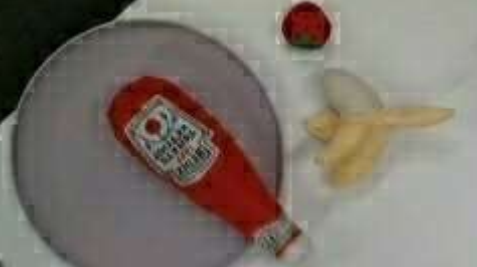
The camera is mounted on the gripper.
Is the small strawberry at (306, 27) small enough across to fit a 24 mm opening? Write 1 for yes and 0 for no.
0
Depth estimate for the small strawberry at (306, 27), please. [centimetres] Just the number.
58
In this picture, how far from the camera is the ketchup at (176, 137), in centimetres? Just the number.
52
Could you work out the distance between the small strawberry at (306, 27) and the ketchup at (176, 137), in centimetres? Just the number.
17
